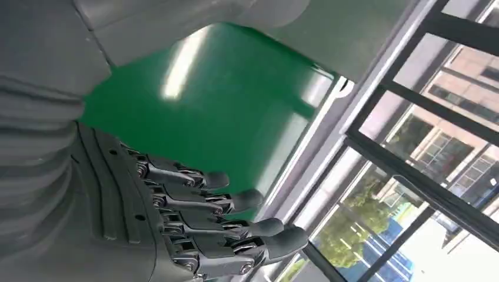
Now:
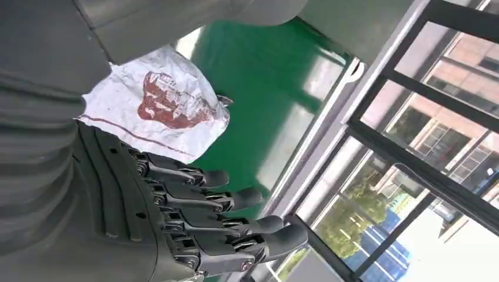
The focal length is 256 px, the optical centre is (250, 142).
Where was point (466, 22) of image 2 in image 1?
[466, 34]
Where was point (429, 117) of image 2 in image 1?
[432, 125]
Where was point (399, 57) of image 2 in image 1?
[398, 66]
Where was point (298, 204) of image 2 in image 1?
[297, 211]
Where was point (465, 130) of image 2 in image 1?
[467, 139]
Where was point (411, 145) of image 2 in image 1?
[412, 154]
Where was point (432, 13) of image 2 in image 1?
[430, 24]
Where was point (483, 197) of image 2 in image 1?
[485, 210]
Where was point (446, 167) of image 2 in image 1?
[448, 178]
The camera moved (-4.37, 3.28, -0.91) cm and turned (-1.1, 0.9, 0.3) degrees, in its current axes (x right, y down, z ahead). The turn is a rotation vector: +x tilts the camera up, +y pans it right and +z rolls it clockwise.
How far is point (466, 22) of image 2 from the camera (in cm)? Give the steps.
Match in image 1: (466, 34)
Lens distortion: small
Corrected for the turn = (466, 34) rotated by (1.1, -0.9, -0.3) degrees = (460, 28)
Shift in x = 460 − 466 = -6 px, too small to triangulate
Depth ≈ 191.6 cm
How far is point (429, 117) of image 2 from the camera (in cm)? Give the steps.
Match in image 1: (432, 125)
Lens distortion: small
Corrected for the turn = (432, 125) rotated by (1.1, -0.9, -0.3) degrees = (426, 119)
Shift in x = 426 − 429 = -3 px, too small to triangulate
Depth ≈ 210.5 cm
